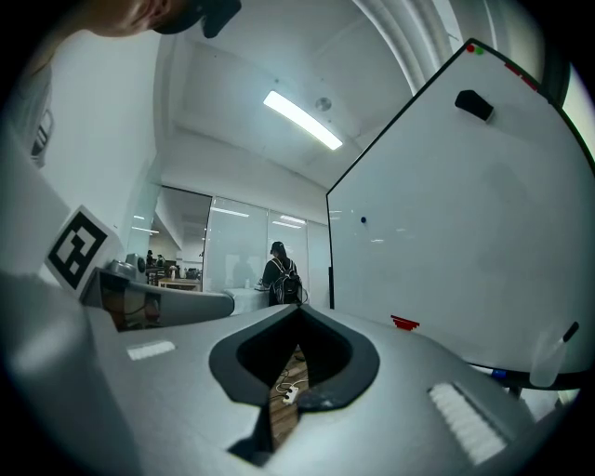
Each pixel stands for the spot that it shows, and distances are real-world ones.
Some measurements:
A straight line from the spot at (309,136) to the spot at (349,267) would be 8.1 ft long.
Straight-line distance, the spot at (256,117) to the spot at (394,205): 8.1 ft.
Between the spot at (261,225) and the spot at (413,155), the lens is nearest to the spot at (413,155).
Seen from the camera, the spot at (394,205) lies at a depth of 1.6 ft.
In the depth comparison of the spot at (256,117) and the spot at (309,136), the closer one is the spot at (256,117).
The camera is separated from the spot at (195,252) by 6.5 ft.
